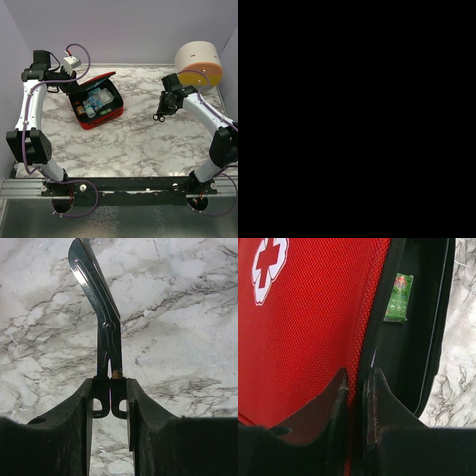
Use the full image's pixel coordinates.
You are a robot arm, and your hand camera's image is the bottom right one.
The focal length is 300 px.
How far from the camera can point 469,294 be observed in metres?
0.40

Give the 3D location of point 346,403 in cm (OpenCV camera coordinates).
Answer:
(-0.3, 1.5, 9.9)

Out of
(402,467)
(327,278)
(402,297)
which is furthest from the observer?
(402,297)

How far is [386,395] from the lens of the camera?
10.6cm

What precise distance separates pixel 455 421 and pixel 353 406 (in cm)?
33.4

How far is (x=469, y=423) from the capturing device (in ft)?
1.31

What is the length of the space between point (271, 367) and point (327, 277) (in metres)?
0.07

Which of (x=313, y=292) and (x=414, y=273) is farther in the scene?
(x=414, y=273)

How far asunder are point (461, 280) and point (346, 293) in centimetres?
30.3

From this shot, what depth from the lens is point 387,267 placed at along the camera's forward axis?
0.437 ft

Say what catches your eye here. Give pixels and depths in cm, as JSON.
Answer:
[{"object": "lid", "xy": [317, 266], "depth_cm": 16.0}]

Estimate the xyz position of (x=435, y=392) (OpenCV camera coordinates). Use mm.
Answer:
(105, 47, 396)

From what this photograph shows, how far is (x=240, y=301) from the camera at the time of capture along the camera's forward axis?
24.6cm

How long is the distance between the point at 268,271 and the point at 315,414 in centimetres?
14.3

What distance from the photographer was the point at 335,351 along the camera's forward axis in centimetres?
14.9

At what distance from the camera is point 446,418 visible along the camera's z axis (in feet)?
1.30

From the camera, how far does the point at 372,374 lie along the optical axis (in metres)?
0.13

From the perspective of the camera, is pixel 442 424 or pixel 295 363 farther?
pixel 442 424
